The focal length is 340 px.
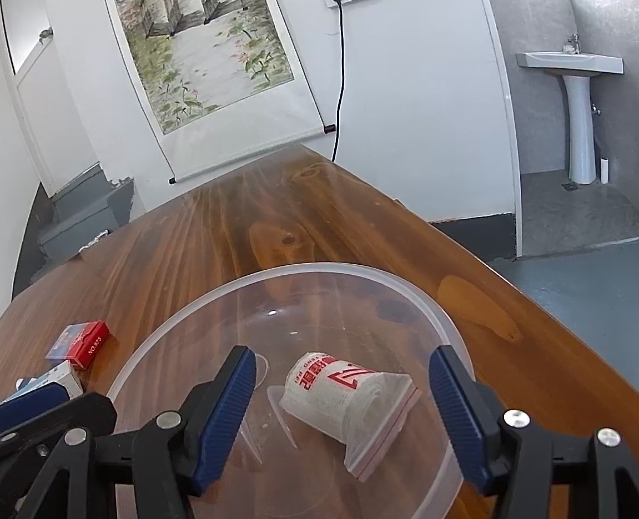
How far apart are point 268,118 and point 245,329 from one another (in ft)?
3.614

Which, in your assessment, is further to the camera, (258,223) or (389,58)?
(389,58)

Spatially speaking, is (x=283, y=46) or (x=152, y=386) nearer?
(x=152, y=386)

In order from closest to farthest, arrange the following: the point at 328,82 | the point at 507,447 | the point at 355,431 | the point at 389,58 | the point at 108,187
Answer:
the point at 507,447, the point at 355,431, the point at 389,58, the point at 328,82, the point at 108,187

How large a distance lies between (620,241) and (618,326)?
0.529 metres

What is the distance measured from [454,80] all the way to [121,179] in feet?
5.151

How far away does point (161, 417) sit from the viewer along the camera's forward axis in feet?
0.246

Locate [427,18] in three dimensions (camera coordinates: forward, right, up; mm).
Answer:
(856, 332, 777)

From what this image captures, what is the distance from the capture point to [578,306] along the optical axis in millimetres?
954

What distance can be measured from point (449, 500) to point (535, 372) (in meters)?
0.094

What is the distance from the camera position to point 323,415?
0.140 meters

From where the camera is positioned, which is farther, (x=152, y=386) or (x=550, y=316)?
(x=152, y=386)

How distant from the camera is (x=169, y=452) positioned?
0.064m

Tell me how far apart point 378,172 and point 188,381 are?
3.619ft

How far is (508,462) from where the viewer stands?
5.9 cm

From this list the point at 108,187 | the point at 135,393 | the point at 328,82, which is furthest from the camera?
the point at 108,187

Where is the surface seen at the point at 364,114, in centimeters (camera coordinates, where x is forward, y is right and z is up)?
(109.2, 14.9, 49.9)

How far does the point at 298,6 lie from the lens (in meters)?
0.916

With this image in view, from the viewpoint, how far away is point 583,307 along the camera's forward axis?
0.940 m

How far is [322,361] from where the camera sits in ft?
0.516

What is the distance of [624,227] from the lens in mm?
1128

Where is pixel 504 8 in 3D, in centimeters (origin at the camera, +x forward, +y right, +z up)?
(130.4, 99.3, 140.8)

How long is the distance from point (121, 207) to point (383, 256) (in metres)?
1.548
